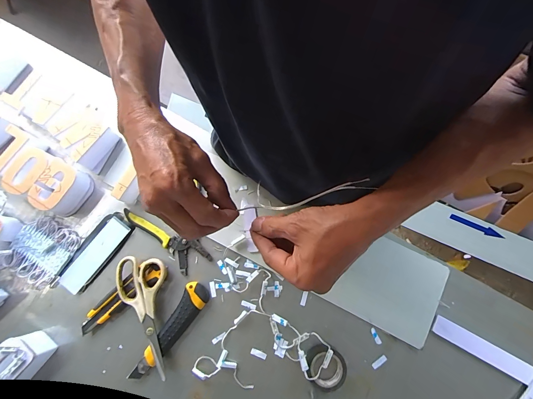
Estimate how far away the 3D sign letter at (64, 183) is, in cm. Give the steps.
Opposite edges: (74, 167), (40, 210)
Actual size parallel to the image plane: about 9.4 cm
Size in pixels = sqrt((74 - 40)^2 + (210 - 167)^2) = 55 px
Focal length: about 280 px
Distance from the camera = focal length * actual size / size in pixels = 280 * 9.4 / 55 = 47.9 cm
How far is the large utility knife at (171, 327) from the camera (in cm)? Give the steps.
Opposite edges: (200, 283), (139, 379)
Actual size parallel to the image plane: about 18.0 cm
Size in pixels = sqrt((200 - 139)^2 + (379 - 283)^2) = 114 px
Distance from the camera = focal length * actual size / size in pixels = 280 * 18.0 / 114 = 44.2 cm
